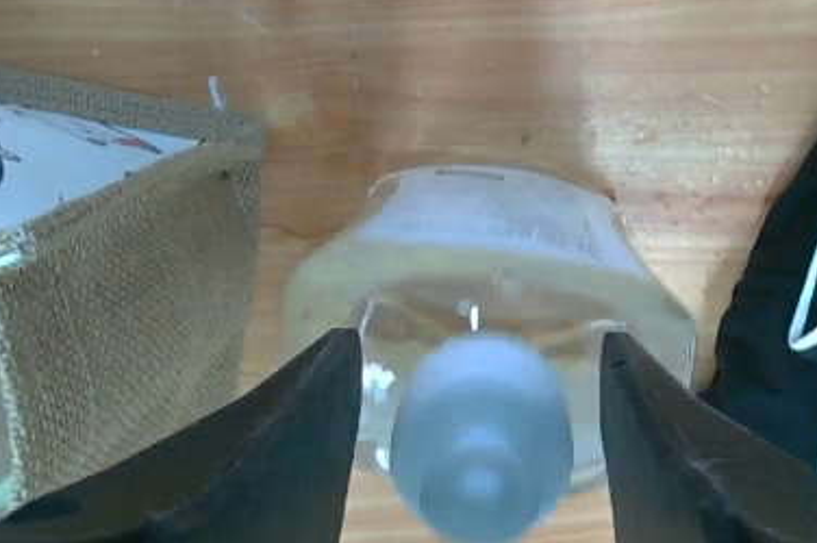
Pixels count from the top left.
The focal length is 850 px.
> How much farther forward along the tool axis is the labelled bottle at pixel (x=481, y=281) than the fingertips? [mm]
28
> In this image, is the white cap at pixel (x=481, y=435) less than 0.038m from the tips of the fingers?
yes
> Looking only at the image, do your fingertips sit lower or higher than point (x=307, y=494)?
higher
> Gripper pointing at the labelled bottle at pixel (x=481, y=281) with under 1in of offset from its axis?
yes
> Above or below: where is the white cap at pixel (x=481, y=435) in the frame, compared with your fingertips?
below
